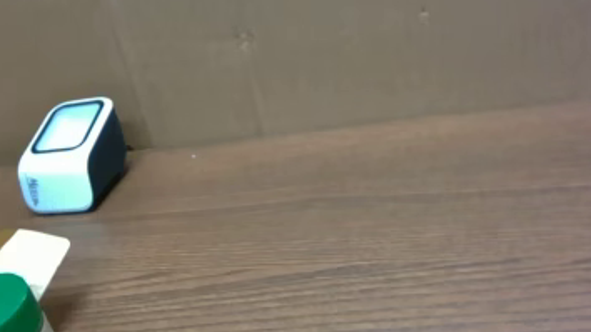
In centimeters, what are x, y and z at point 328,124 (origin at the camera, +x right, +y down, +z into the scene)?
(3.6, -4.9, 64.2)

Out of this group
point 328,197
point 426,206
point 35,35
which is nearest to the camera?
point 426,206

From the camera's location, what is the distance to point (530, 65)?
1.909 feet

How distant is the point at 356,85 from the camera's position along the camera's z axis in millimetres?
616

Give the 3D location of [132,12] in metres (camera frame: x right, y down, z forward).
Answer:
(-0.189, -0.179, 0.608)

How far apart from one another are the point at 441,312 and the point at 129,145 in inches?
18.72

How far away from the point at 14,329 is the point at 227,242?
0.21 meters

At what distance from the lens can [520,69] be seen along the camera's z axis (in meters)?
0.58

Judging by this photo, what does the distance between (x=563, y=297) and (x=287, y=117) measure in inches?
14.43

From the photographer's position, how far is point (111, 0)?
0.61 meters

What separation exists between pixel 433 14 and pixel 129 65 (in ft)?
1.15

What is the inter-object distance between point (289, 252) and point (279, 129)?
0.24 m

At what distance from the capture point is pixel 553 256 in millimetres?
386

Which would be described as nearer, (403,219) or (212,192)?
(403,219)

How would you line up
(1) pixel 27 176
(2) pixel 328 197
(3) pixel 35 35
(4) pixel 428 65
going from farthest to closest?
(3) pixel 35 35
(4) pixel 428 65
(1) pixel 27 176
(2) pixel 328 197

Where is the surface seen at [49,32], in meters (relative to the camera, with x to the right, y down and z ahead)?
(-0.305, -0.166, 0.636)

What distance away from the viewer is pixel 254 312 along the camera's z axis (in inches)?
14.95

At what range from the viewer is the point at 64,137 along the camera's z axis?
1.872ft

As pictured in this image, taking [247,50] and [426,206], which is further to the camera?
[247,50]

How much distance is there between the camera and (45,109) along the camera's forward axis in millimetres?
690

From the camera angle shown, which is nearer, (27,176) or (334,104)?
(27,176)

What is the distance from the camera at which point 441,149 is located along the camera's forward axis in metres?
0.55

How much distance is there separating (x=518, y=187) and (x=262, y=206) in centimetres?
21.6
